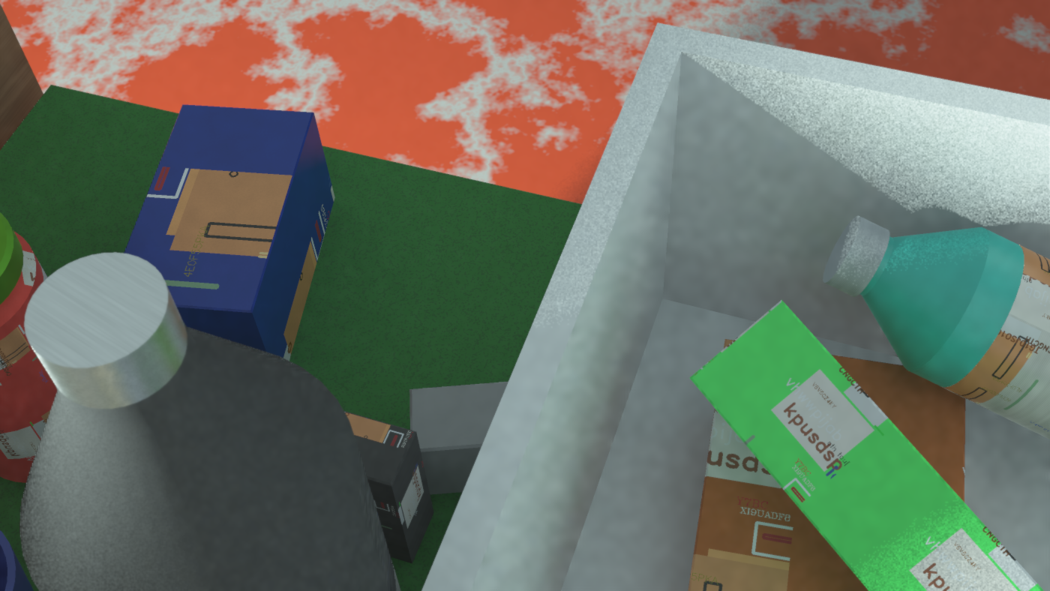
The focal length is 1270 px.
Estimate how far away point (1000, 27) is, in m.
1.73
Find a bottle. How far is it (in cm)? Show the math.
Pixel: (958, 311)
Edges: (924, 378), (994, 233)
Apparent size = √((994 - 924)² + (378 - 233)²) = 161 px
True size ≈ 6.2 cm
Distance from the camera = focal length × true size / apparent size = 1270 × 6.2 / 161 = 48.9 cm
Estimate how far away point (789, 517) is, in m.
0.50
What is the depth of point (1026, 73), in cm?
167.1
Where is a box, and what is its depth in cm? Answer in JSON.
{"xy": [238, 221], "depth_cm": 60.1}
